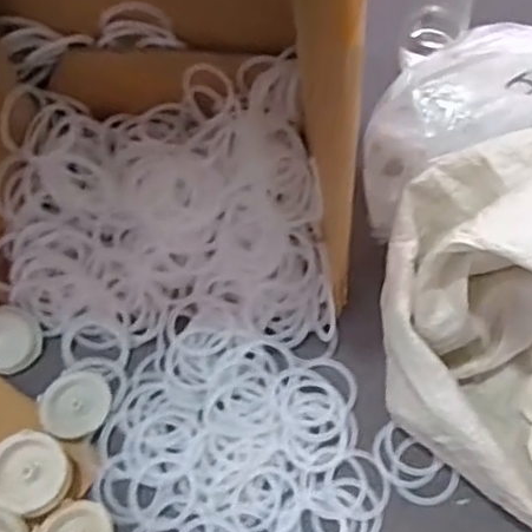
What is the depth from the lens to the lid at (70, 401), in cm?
58.2
